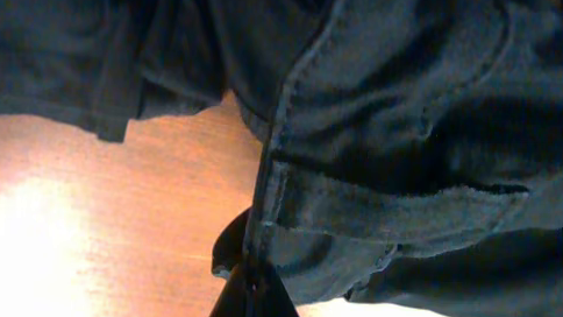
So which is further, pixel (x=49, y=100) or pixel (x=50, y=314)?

pixel (x=50, y=314)

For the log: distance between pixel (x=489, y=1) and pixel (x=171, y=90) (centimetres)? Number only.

14.3

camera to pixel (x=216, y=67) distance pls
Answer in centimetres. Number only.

17.1

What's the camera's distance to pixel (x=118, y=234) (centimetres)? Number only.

22.7

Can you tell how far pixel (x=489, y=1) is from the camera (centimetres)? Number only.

16.1

